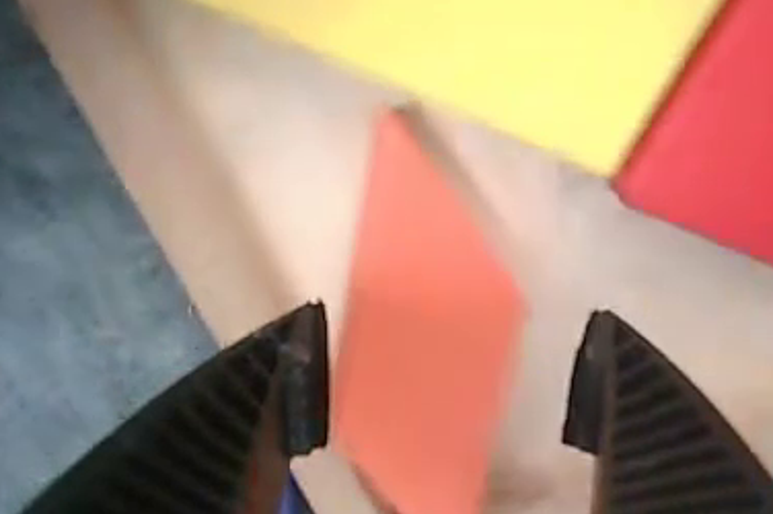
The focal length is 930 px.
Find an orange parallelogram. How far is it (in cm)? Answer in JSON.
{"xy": [430, 336], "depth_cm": 14.4}
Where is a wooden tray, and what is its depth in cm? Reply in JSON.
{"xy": [124, 107], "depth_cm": 12.9}
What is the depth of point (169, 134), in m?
0.131
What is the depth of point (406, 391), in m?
0.148
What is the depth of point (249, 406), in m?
0.104
